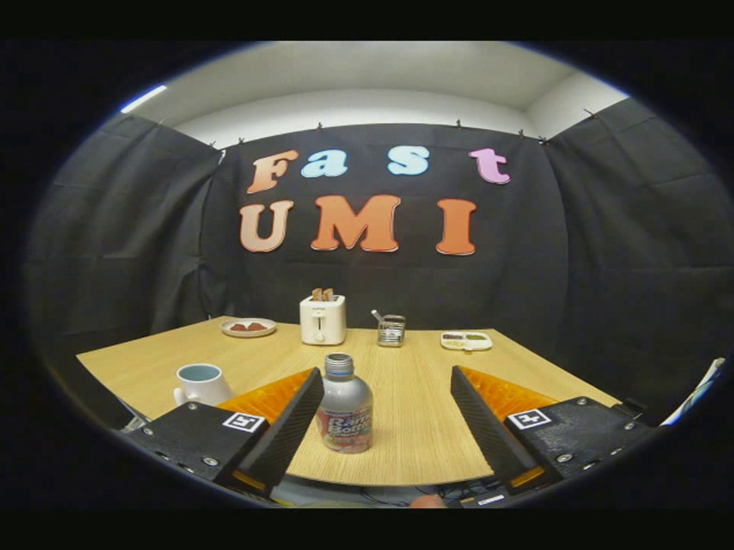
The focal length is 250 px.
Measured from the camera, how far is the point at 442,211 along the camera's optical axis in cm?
98.8

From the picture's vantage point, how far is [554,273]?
879 mm

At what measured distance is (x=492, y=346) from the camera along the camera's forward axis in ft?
2.357

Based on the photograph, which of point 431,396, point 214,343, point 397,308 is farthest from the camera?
point 397,308

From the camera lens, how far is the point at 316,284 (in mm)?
1077

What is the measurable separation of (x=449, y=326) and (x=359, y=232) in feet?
1.957

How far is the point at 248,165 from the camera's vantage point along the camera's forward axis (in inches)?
45.90

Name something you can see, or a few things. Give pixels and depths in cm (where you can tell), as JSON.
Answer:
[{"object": "wooden table", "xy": [410, 413], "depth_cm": 36.8}, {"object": "white toaster", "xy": [323, 319], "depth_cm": 78.9}, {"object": "silver bottle", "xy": [344, 405], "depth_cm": 23.1}, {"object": "white cup", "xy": [202, 383]}, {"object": "white divided dish", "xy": [466, 341], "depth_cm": 75.5}, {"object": "wire holder", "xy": [391, 330]}]

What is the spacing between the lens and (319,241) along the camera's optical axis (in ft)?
3.531

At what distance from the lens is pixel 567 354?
2.600ft

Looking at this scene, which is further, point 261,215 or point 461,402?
point 261,215

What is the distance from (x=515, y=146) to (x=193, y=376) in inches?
62.19

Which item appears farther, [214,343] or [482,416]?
[214,343]

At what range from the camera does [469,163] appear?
0.976 meters

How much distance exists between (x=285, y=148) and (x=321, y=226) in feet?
1.998

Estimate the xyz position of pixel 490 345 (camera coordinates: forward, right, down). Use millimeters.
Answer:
(689, 394, 261)

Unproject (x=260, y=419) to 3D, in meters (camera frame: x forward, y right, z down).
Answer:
(0.074, -0.044, 0.066)

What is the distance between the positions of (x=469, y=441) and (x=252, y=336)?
84.1 cm
